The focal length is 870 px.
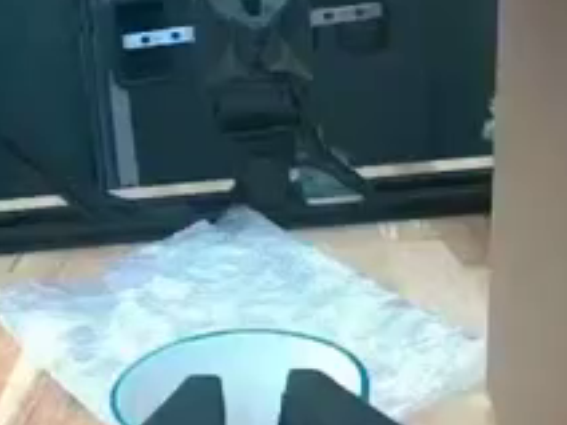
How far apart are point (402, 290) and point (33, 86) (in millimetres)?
397

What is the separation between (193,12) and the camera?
565 mm

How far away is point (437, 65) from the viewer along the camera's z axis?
32.73 inches

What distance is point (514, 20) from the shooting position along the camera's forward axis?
375 mm

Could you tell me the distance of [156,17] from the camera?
58.3 cm

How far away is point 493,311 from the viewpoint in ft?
1.416

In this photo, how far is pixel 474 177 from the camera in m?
0.811

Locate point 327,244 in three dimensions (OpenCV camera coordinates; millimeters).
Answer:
(33, 27, 723)

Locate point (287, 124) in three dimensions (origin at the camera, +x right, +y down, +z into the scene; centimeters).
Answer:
(0.0, -5.7, 57.3)

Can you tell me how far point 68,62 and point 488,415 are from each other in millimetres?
517

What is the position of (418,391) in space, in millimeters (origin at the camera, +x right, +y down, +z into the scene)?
(70, 96, 474)

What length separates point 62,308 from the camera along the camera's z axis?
619 millimetres

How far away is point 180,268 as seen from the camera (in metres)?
0.680

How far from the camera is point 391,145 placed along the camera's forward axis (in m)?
0.852
